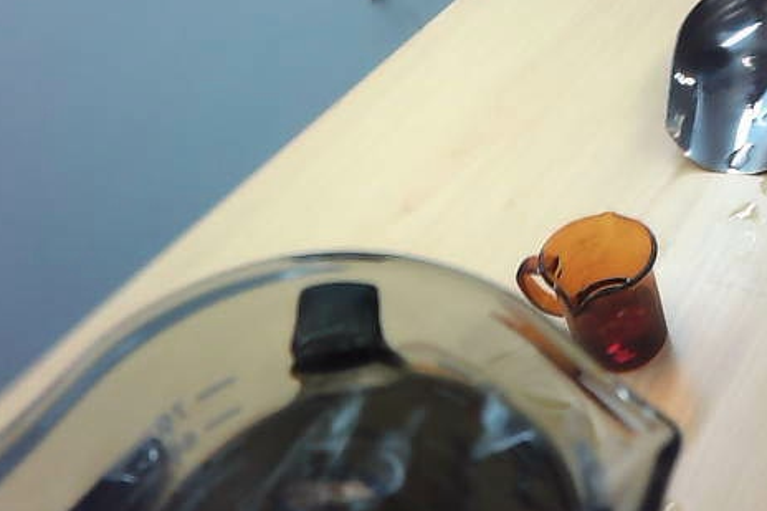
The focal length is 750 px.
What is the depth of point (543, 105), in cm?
61.3
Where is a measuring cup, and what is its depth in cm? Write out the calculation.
Pixel: (589, 278)
Endpoints: (555, 231), (664, 340)
Apparent span = sqrt((664 - 555)^2 + (340 - 231)^2) = 154 px
Physical span: about 7.8 cm
Distance = focal length * physical span / apparent span = 750 * 7.8 / 154 = 38.0 cm
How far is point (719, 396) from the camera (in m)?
0.36
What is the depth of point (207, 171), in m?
1.84
